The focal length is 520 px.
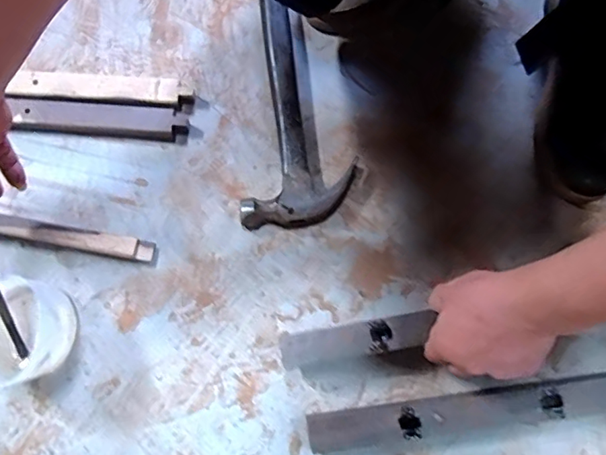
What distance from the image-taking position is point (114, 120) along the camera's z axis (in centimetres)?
56.1

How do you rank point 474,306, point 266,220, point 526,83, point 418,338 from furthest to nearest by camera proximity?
point 526,83 > point 266,220 > point 418,338 > point 474,306

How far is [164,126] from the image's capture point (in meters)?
0.566

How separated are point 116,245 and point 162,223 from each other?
5.7 cm

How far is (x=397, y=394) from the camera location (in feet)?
1.808

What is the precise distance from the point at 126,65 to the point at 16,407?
38.9 cm

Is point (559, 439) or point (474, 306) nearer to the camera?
point (474, 306)

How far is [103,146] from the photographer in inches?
22.16

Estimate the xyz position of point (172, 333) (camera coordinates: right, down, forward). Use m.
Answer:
(-0.138, 0.110, 0.542)

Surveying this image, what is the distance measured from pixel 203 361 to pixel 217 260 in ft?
0.344

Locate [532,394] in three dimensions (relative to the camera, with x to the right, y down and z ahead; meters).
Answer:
(0.218, 0.158, 0.542)

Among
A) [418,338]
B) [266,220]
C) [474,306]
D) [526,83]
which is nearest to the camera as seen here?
[474,306]

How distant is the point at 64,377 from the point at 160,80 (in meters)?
0.335

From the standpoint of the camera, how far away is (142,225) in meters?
0.554

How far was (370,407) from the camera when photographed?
0.538m

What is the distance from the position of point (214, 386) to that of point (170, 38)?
1.314 feet

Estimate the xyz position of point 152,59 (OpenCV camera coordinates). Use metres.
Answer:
(-0.181, -0.201, 0.586)

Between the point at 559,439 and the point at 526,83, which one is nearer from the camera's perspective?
the point at 559,439

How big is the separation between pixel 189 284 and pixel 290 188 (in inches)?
5.87

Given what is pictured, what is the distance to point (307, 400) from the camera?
543mm

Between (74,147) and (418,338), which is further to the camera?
(74,147)

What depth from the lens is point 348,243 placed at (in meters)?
0.574

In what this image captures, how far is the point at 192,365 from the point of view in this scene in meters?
0.539
